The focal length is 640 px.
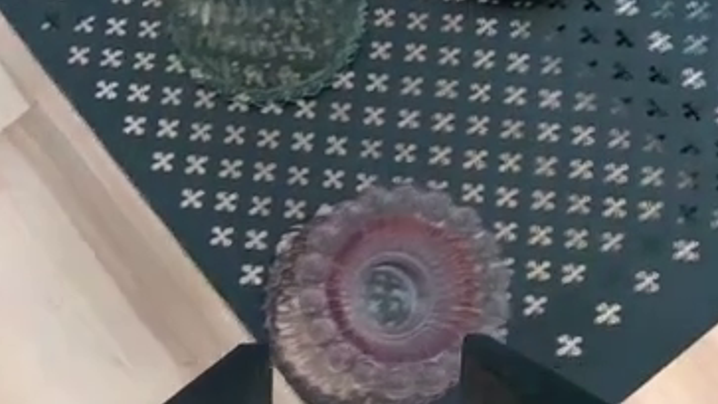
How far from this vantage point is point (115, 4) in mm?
222

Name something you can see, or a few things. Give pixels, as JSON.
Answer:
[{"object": "black mesh rack", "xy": [713, 151]}, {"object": "pinkish glass cup", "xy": [388, 296]}]

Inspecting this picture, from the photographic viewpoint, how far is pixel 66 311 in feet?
1.100

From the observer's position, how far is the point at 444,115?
8.72 inches

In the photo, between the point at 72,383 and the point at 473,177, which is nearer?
the point at 473,177

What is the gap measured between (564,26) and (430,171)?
0.067 m

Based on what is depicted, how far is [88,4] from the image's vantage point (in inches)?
8.74

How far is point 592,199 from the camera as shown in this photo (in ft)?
0.713

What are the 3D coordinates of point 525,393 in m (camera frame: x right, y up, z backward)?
(0.021, -0.025, -0.082)

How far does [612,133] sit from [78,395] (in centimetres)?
28.7

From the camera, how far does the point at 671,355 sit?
0.209m

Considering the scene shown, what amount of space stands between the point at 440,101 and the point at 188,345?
0.646 feet

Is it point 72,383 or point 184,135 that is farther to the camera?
point 72,383

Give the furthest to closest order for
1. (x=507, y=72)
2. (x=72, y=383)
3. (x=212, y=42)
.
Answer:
(x=72, y=383)
(x=507, y=72)
(x=212, y=42)

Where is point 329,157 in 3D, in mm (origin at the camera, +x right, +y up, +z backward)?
(-10, 14, -217)

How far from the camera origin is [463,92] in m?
0.223

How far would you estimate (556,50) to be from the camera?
0.226 metres

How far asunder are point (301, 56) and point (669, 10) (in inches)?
4.97
